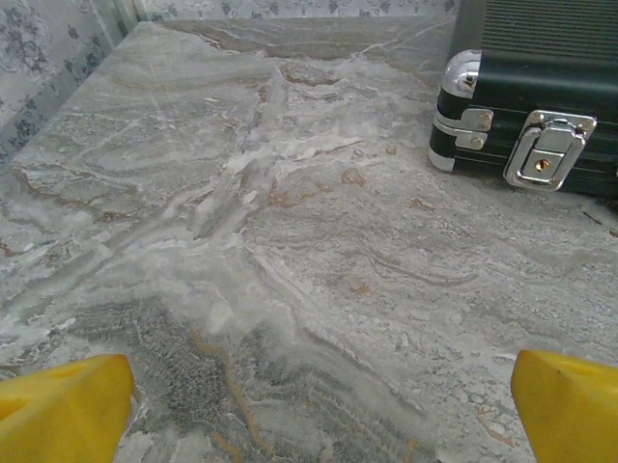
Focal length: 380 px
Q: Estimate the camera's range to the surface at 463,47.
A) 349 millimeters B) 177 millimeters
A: B) 177 millimeters
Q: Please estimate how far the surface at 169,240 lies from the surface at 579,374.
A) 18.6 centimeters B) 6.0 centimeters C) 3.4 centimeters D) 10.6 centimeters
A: A) 18.6 centimeters
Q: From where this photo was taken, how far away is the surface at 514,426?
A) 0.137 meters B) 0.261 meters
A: A) 0.137 meters
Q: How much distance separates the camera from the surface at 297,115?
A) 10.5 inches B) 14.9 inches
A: A) 10.5 inches
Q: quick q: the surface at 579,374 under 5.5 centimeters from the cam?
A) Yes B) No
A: B) No
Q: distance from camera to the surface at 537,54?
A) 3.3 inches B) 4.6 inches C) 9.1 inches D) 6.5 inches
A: D) 6.5 inches
